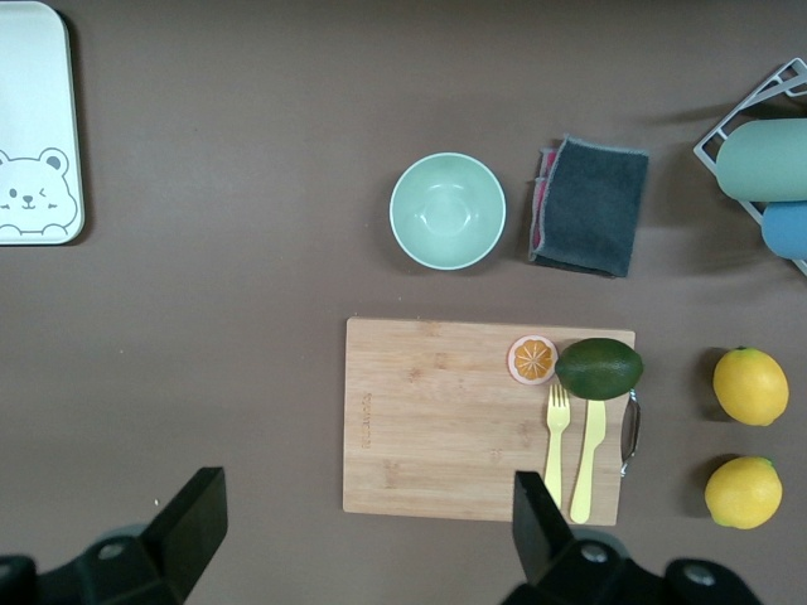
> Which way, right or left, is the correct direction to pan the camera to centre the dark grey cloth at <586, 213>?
right
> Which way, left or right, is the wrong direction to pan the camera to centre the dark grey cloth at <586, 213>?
left
